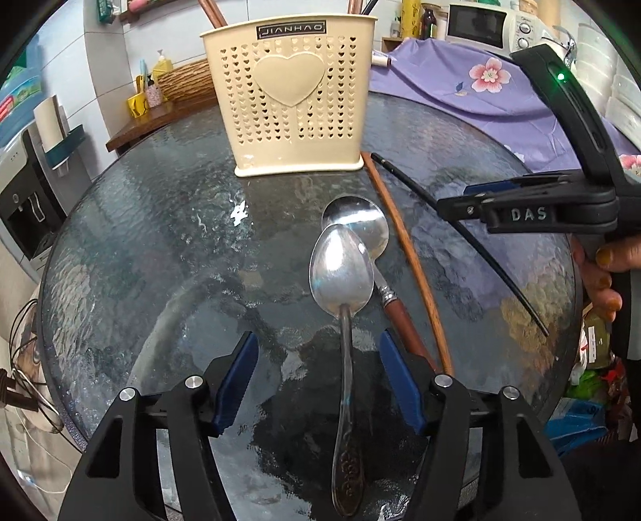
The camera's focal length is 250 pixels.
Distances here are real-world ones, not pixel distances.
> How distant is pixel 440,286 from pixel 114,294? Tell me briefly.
The distance is about 249 millimeters.
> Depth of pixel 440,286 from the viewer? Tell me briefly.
I'd estimate 148 millimeters.
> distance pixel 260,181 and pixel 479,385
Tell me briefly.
I'd say 247 millimeters.
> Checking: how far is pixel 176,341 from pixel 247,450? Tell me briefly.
Around 78 millimeters.
